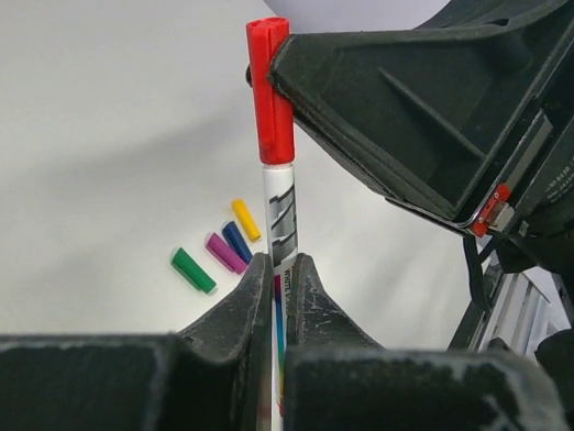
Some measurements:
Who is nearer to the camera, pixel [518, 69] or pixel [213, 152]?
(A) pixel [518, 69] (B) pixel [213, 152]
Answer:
(A) pixel [518, 69]
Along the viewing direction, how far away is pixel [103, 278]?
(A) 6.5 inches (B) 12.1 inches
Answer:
(B) 12.1 inches
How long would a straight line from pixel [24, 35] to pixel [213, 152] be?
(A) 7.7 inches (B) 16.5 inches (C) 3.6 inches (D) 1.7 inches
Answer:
(A) 7.7 inches
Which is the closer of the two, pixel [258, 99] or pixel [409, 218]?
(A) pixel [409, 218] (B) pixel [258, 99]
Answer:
(B) pixel [258, 99]
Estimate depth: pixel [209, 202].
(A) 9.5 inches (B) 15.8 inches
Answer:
(B) 15.8 inches
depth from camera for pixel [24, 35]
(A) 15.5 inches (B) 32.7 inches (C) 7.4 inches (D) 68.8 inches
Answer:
(A) 15.5 inches
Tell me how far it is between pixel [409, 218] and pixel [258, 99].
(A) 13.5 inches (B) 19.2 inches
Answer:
(B) 19.2 inches
